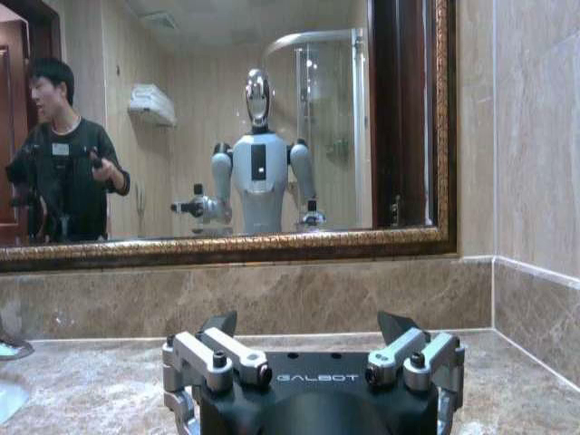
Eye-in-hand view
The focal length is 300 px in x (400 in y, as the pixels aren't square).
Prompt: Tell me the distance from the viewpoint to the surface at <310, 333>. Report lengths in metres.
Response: 0.680 metres.

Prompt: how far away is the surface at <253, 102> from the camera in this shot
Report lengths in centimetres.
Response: 142.5 centimetres.

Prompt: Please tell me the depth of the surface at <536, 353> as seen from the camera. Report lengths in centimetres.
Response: 53.1 centimetres.

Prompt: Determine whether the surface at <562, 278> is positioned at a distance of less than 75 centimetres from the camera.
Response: Yes.

